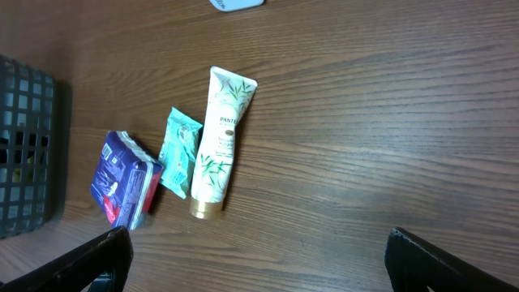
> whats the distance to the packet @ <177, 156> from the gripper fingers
about 35.5 cm
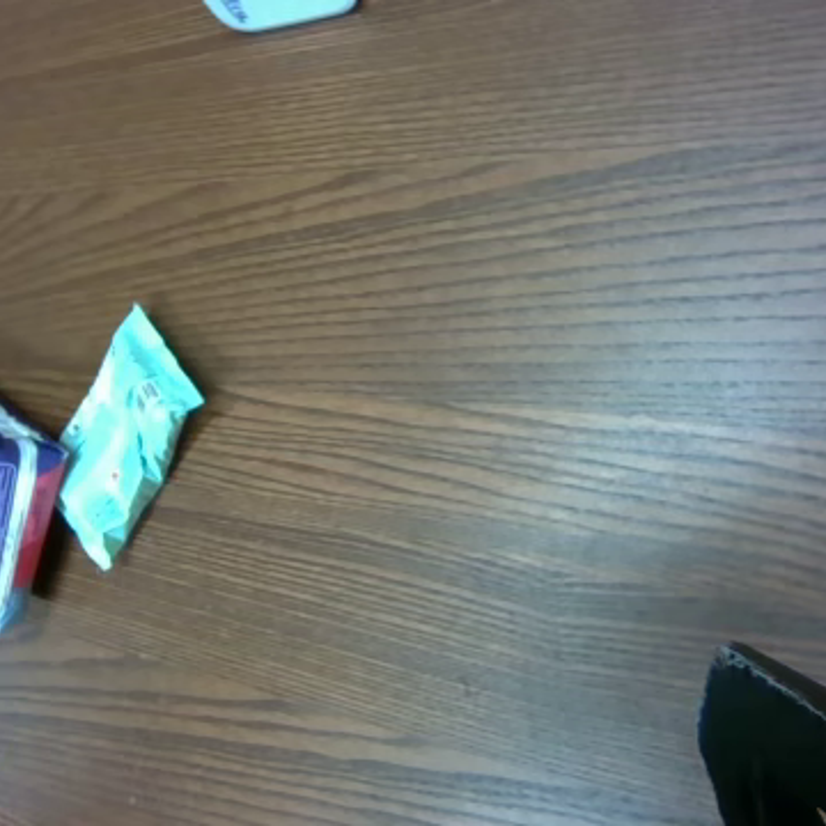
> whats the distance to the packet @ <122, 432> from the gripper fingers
about 34.8 cm
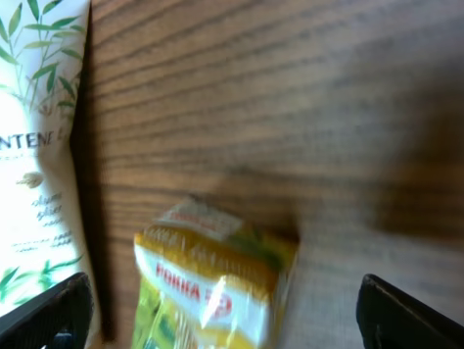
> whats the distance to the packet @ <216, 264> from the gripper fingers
about 1.2 cm
